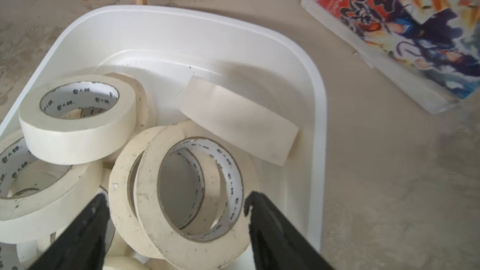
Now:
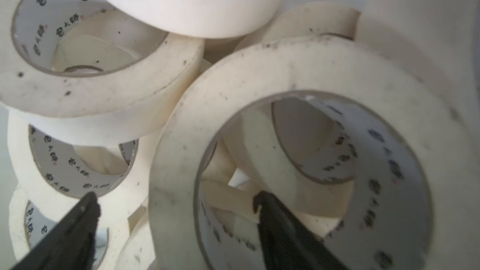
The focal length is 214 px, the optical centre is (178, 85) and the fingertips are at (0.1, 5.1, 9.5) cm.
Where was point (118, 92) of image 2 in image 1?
[43, 199]
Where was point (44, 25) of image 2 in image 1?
[4, 173]
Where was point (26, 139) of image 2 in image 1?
out of view
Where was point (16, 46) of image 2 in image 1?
out of view
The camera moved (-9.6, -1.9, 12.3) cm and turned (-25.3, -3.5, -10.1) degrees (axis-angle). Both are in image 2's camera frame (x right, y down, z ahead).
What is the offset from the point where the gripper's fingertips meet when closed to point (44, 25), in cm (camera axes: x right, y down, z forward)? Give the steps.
Same point in image 1: (4, 173)
Lens distortion: small, but non-square pixels can throw off triangulation
Depth by eye ≈ 13.0 cm
Right of the camera ≈ -8.2 cm
Down from the camera ≈ -3.4 cm
From the fingertips = (right, down, depth) - fingertips = (-8.2, -3.4, 13.0) - (0.1, 5.1, 9.5) = (-8.3, -8.5, 3.5) cm
If I closed now, would that point be between the fingertips? no
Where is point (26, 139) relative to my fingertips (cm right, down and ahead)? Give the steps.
Same point in image 1: out of view, so can't triangulate
Depth by eye ≈ 14.9 cm
Right of the camera ≈ -10.7 cm
Down from the camera ≈ 3.5 cm
From the fingertips = (right, down, depth) - fingertips = (-10.7, 3.5, 14.9) - (0.1, 5.1, 9.5) = (-10.8, -1.6, 5.4) cm
If I closed now, would that point be between the fingertips? no
